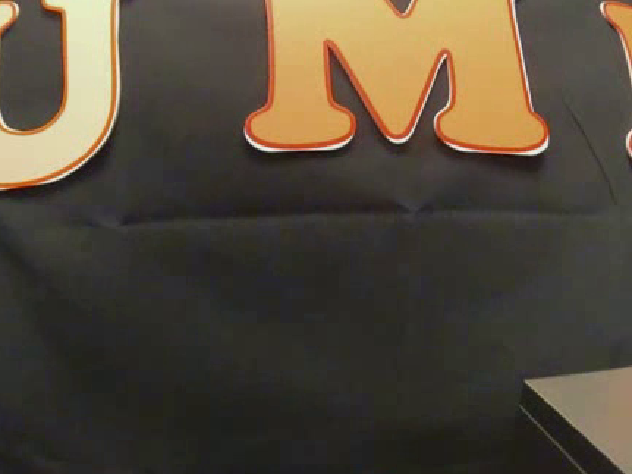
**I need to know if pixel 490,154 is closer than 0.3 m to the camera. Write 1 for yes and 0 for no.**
0

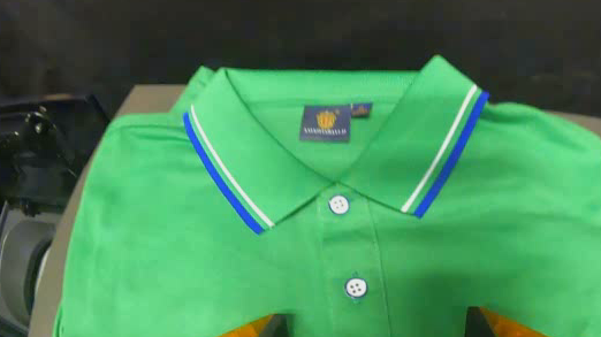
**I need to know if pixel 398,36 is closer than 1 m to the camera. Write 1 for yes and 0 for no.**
1

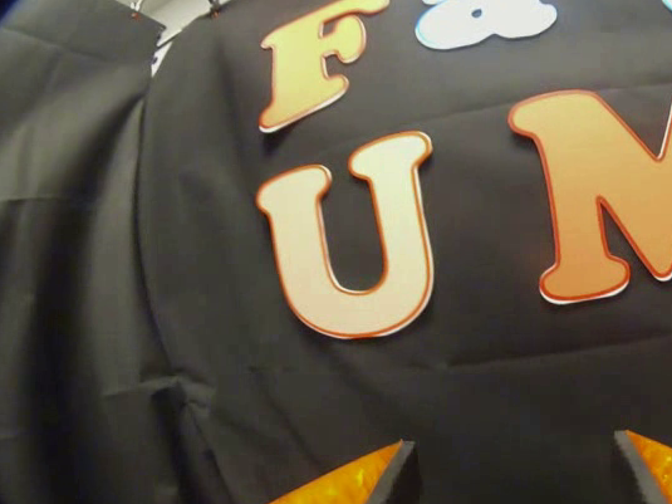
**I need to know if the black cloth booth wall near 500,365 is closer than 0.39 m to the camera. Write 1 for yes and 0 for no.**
0

